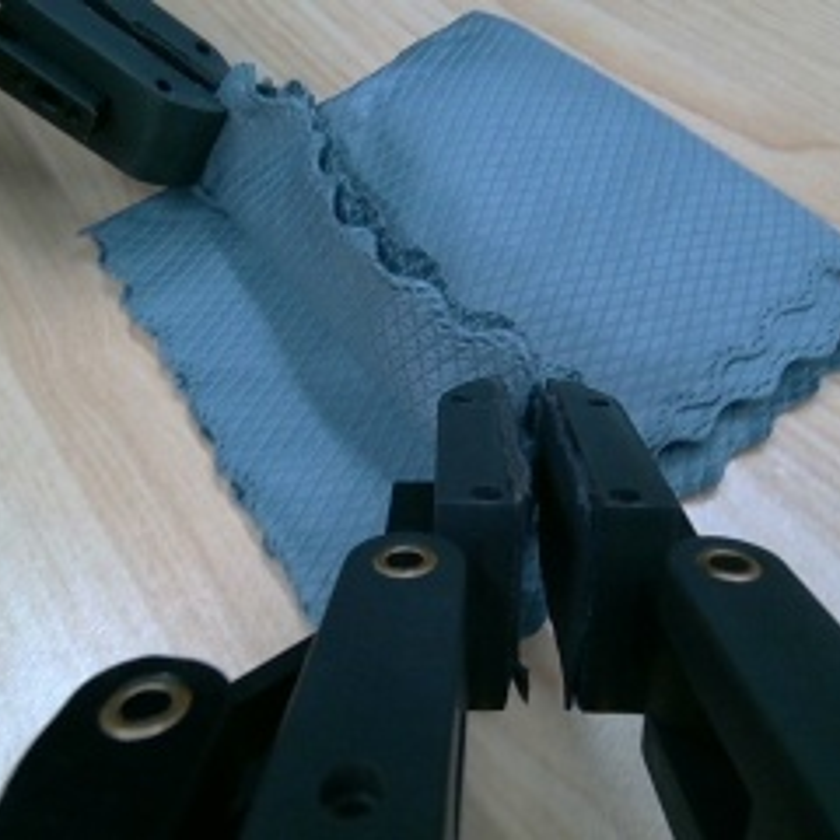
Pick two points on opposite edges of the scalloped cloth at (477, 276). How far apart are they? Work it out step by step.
Real size ≈ 12.5 cm
Edges: (177, 376), (765, 182)
Apparent size = √((765 - 177)² + (376 - 182)²) = 619 px
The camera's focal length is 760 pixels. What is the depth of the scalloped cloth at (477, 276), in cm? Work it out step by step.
Distance from the camera = focal length × real size / apparent size = 760 × 12.5 / 619 = 15.3 cm
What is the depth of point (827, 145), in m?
0.176
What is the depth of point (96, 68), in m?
0.139
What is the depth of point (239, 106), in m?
0.148
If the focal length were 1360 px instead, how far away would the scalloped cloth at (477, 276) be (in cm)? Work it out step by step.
Distance from the camera = focal length × real size / apparent size = 1360 × 12.5 / 619 = 27.5 cm
